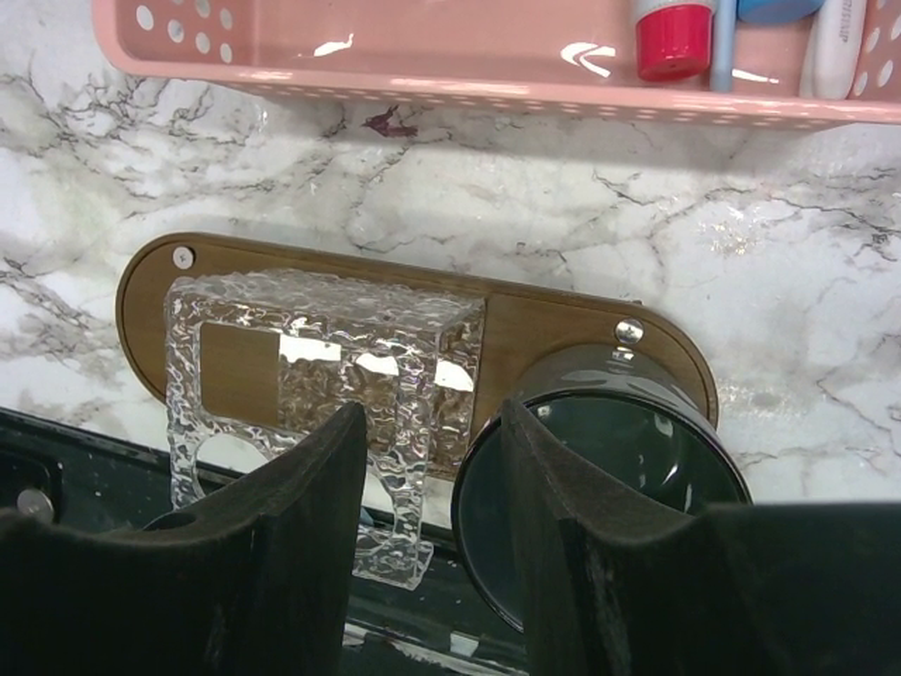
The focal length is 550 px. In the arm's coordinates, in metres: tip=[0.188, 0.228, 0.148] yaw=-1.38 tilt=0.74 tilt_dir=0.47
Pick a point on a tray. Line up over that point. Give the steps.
Tray: at (549, 331)
Where the gripper would land: (501, 345)
Gap right in the image: about 0.022 m
Gap up in the image: about 0.007 m
Image right, in the arm's axes = (cos(yaw), sin(yaw)) = (cos(-1.38), sin(-1.38)) = (0.190, -0.982)
Image up, in the arm's axes = (-sin(yaw), cos(yaw)) = (0.982, 0.190)
Move = gap right * image right + gap up * image up = 0.022 * (0.190, -0.982) + 0.007 * (0.982, 0.190) = (0.011, -0.020) m
Target = tip + move = (0.188, 0.228) + (0.011, -0.020) = (0.199, 0.208) m
Distance to move = sqrt(0.011^2 + (-0.020)^2) = 0.023 m
Lined up to begin with (within 0.02 m)? 0.023 >= 0.02, so no
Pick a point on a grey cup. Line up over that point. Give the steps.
Grey cup: at (627, 431)
Where the gripper would land: (501, 345)
Gap right in the image: about 0.056 m
Gap up in the image: about -0.035 m
Image right, in the arm's axes = (cos(yaw), sin(yaw)) = (cos(-1.38), sin(-1.38)) = (0.190, -0.982)
Image up, in the arm's axes = (-sin(yaw), cos(yaw)) = (0.982, 0.190)
Move = gap right * image right + gap up * image up = 0.056 * (0.190, -0.982) + (-0.035) * (0.982, 0.190) = (-0.024, -0.062) m
Target = tip + move = (0.188, 0.228) + (-0.024, -0.062) = (0.164, 0.166) m
Distance to move = sqrt((-0.024)^2 + (-0.062)^2) = 0.066 m
Lined up to begin with (within 0.02 m)? 0.066 >= 0.02, so no
